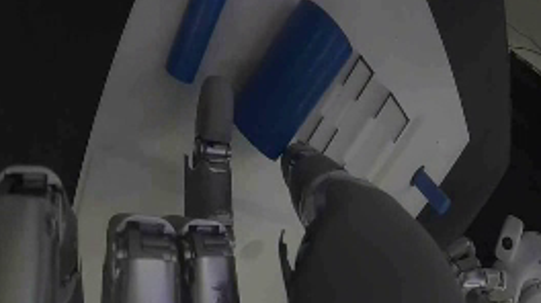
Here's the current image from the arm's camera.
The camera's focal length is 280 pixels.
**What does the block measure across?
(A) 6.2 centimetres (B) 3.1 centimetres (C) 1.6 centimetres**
(B) 3.1 centimetres

